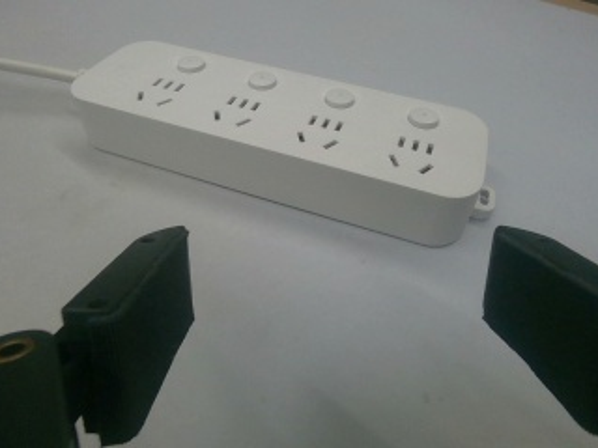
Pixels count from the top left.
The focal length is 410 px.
[request] Give the 3D distance separating the point at x=275, y=23 and the point at x=286, y=230.
[reply] around 217 mm
[request] Between the point at x=490, y=27 and the point at x=101, y=135, which is further from where the shot was taken?
[reply] the point at x=490, y=27
[request] How much further away from here is the point at x=275, y=23 than the point at x=348, y=310?
[reply] around 167 mm
[request] Which of the two, the point at x=286, y=230 or the point at x=129, y=280, is further from the camera?
[reply] the point at x=286, y=230
[request] Distance from camera to the point at x=453, y=335: does it exceed 400 mm? (Y/N)
[reply] N
[request] Distance from the point at x=453, y=335 to the point at x=101, y=135?
[reply] around 187 mm
